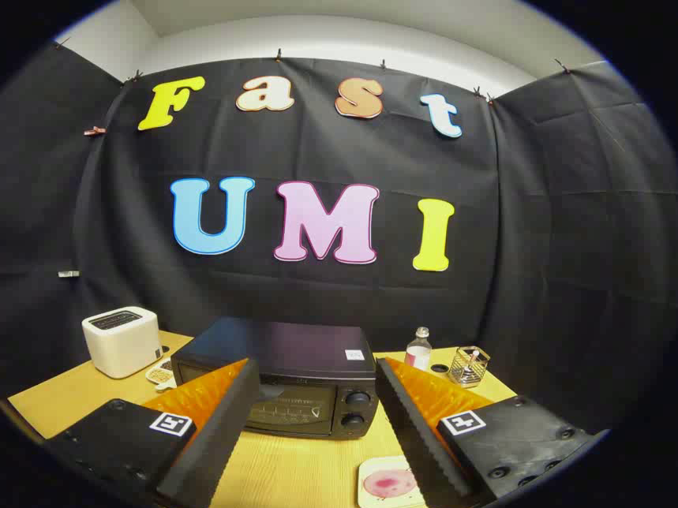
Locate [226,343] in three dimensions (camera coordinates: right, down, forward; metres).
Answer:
(-0.202, 0.188, 0.412)

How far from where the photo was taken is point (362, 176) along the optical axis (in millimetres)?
948

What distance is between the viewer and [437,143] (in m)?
1.024

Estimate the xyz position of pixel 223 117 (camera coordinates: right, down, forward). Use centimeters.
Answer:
(-45.8, -64.8, 84.5)

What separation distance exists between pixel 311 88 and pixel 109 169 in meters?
0.993

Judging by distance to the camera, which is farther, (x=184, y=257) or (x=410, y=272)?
(x=410, y=272)

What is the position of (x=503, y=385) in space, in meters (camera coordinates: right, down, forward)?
(0.454, 0.398, 0.501)

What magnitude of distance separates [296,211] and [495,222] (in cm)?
91.3

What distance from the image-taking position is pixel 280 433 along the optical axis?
0.346 meters

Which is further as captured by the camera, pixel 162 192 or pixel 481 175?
pixel 481 175

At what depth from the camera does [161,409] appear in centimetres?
6.6

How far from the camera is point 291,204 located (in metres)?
0.896

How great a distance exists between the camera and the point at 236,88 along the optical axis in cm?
85.2

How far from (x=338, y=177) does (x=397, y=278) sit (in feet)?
1.605

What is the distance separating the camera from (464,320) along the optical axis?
102.9 cm

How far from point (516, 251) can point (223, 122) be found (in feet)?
4.609

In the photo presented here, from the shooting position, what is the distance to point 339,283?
92.5cm

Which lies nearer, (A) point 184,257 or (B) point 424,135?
(A) point 184,257

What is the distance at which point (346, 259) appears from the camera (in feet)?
3.048

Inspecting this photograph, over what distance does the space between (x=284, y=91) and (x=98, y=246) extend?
44.17 inches

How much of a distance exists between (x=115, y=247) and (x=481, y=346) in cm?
169.1
